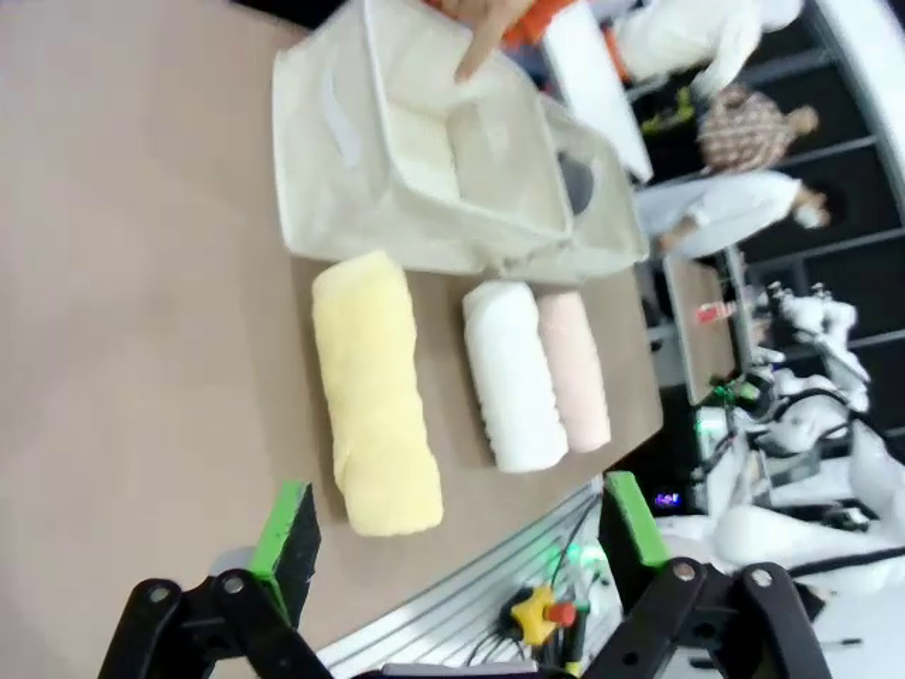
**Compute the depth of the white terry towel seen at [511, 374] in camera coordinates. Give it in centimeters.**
53 cm

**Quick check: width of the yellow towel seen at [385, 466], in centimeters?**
7 cm

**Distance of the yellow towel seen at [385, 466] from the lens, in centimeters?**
38 cm

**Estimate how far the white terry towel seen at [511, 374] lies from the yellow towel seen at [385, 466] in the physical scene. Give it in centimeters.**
20 cm

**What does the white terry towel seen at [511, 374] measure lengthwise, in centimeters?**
21 cm

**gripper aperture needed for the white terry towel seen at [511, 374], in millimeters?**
79 mm

